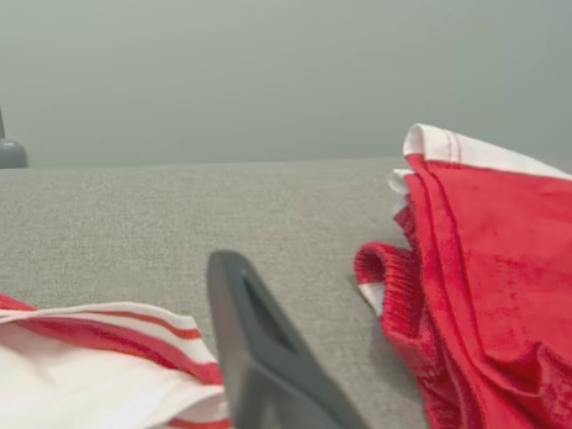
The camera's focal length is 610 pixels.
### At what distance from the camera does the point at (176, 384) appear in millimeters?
198

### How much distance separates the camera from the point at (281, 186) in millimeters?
392

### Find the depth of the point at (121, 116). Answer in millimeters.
672

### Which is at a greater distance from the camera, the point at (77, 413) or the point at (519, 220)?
point at (519, 220)

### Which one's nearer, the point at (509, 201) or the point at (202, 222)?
point at (509, 201)

